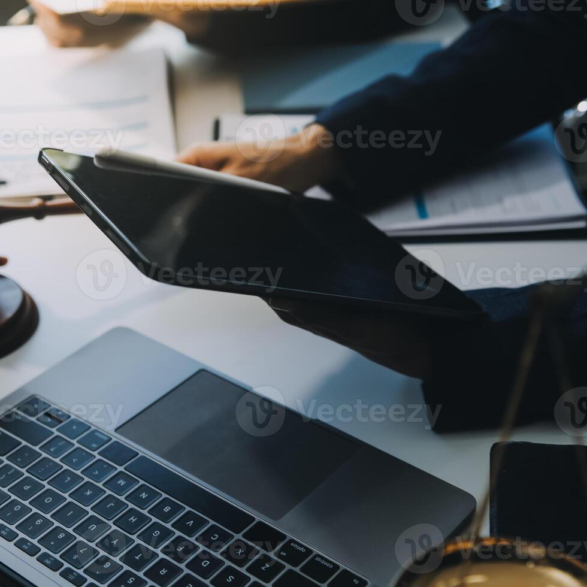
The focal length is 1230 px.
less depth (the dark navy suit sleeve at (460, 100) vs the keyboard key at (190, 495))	The keyboard key
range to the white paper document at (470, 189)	97.1 cm
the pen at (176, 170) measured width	0.7 cm
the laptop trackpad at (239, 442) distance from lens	72.3 cm
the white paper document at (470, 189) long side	29.2 cm
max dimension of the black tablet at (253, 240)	26.4 cm
